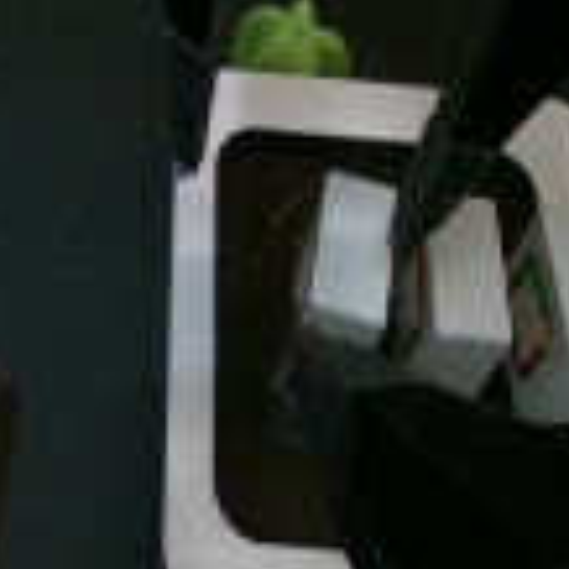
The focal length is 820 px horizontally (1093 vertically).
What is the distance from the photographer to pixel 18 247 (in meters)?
0.295

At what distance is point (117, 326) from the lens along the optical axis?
0.952 feet

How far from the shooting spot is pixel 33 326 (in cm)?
28.4

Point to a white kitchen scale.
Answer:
[258,545]

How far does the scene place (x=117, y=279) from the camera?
29.7cm
